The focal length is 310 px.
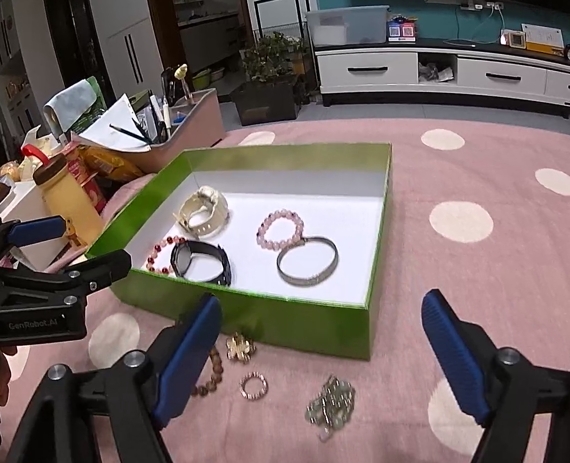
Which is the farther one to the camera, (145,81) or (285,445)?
(145,81)

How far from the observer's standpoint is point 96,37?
87.92 inches

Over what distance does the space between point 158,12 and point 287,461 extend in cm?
292.4

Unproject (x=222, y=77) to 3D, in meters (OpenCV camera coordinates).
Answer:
(-0.803, -1.838, 3.354)

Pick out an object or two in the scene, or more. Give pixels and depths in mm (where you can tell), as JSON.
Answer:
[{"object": "pink dotted cloth", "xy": [527, 249], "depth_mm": 241}, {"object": "small beaded ring", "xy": [253, 386]}]

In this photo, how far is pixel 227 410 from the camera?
205mm

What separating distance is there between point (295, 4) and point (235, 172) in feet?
6.33

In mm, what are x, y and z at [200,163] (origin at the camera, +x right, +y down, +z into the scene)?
(-119, -92, 407)

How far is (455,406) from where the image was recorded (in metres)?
0.17

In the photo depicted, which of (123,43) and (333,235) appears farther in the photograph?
(123,43)

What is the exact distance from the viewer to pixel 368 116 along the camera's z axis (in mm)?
1624

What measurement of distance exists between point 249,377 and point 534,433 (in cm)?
22.1

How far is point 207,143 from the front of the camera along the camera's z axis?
22.32 inches

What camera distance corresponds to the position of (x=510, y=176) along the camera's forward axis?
0.33m

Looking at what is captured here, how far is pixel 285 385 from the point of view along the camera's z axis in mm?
214

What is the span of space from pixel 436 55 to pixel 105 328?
6.556ft

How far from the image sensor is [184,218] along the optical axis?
0.38 m
